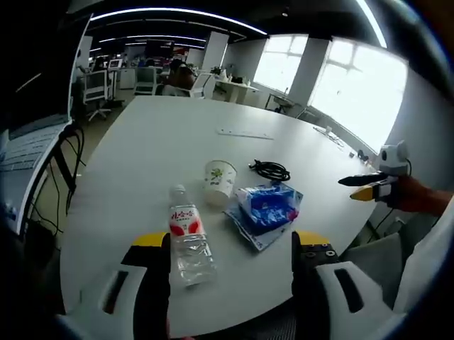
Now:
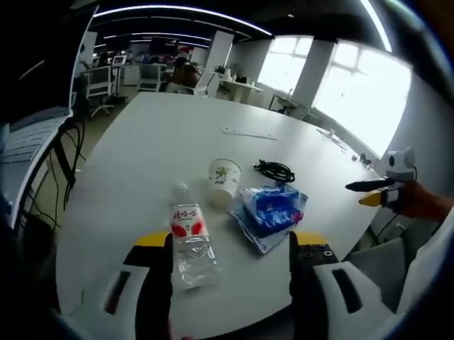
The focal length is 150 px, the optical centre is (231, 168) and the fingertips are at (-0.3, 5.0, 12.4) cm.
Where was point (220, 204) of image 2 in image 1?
[216, 204]
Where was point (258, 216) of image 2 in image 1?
[253, 215]
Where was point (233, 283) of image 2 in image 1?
[230, 280]
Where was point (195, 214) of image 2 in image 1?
[192, 214]
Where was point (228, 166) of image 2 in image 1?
[223, 168]
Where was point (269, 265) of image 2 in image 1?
[266, 262]
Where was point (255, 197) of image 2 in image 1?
[249, 197]
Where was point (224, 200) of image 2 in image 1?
[220, 200]
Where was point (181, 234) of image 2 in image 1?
[179, 234]
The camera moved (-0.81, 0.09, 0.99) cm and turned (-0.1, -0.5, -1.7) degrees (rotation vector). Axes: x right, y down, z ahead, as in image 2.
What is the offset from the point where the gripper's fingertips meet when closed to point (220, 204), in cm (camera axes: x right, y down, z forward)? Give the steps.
Match in image 1: (216, 204)
Lens distortion: small
With the camera's turn undone = (216, 204) rotated by (0.1, 0.5, 1.7) degrees = (216, 203)
Parallax in x = 216 - 220 = -4 px, too small to triangulate
Depth ≈ 28.8 cm
Right of the camera = (x - centre x) · depth / focal length = (220 - 231) · 28.8 / 150 = -2.1 cm
Down from the camera = (y - centre y) · depth / focal length = (204 - 168) · 28.8 / 150 = 6.9 cm
Offset = (right, down, depth) - fingertips = (-2.1, 6.9, 28.8) - (-0.3, 5.0, 12.4) = (-1.8, 1.9, 16.4) cm
Would closing now pinch that exact spot? no
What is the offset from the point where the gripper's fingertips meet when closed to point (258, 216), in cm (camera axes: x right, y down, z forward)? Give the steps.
Match in image 1: (253, 215)
Lens distortion: small
With the camera's turn undone = (253, 215) rotated by (0.1, 0.5, 1.7) degrees = (253, 215)
Parallax in x = 253 - 258 = -5 px, too small to triangulate
Depth ≈ 25.9 cm
Right of the camera ≈ 4.9 cm
Down from the camera ≈ 8.6 cm
Offset = (right, down, depth) - fingertips = (4.9, 8.6, 25.9) - (-0.3, 5.0, 12.4) = (5.2, 3.6, 13.5) cm
Would closing now pinch that exact spot? no
